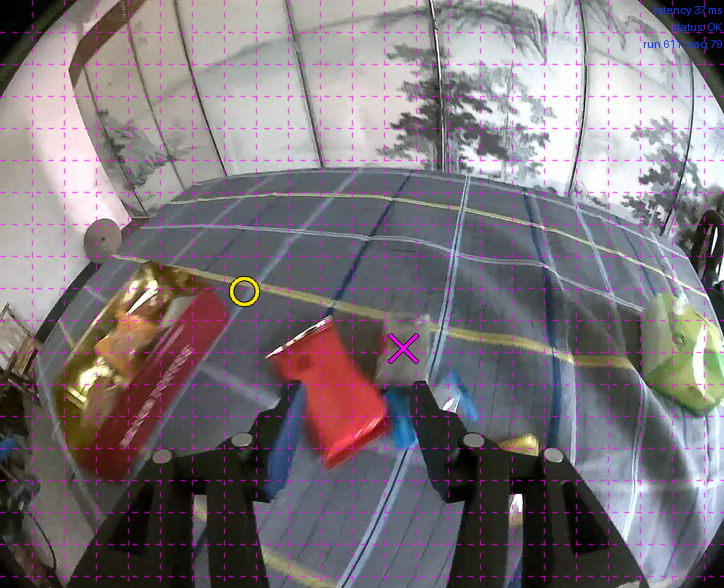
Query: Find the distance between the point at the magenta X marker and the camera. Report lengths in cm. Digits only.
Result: 17.4
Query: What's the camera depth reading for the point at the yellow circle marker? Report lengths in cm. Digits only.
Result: 27.6
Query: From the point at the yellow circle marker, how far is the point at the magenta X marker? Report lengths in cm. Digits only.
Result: 18.5
